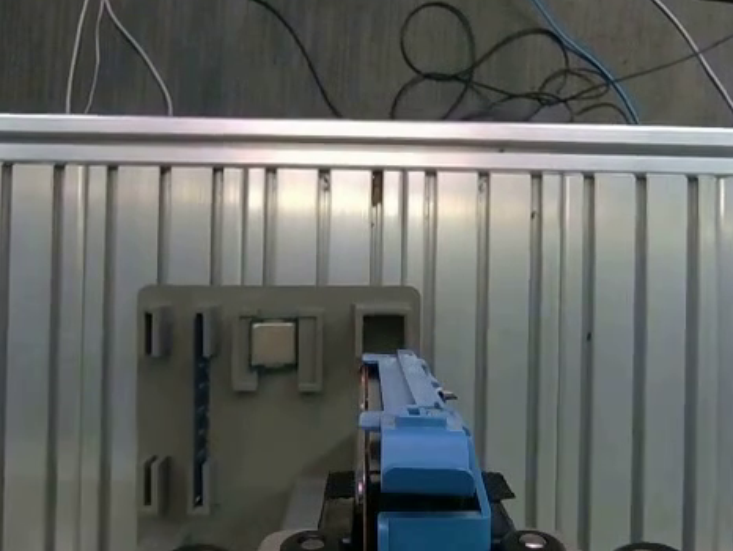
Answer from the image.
**Question:** how far away is pixel [456, 446] from the camera in this shot
Answer in centimetres. Answer in JSON.
**Answer:** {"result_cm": 12.8}

**Question:** Estimate the distance from the camera to pixel [478, 499]. Answer in centimetres. Answer in JSON.
**Answer:** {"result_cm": 12.3}

**Question:** Give me the depth of pixel [285, 199]. Answer in centimetres. Answer in JSON.
**Answer:** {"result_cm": 46.9}

**Question:** Which is at less depth: pixel [243, 340] or pixel [349, 506]? Answer in JSON.
**Answer:** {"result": "pixel [349, 506]"}

**Question:** What's the depth of pixel [291, 444] in this frame (centimetres)? Answer in JSON.
**Answer:** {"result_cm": 46.0}

**Question:** In this image, is pixel [543, 159] over 60 centimetres away from the camera? Answer in JSON.
**Answer:** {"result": false}

**Question:** How far is pixel [349, 506] to pixel [243, 340] (centimetres)? Answer in JSON.
**Answer:** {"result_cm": 32.5}

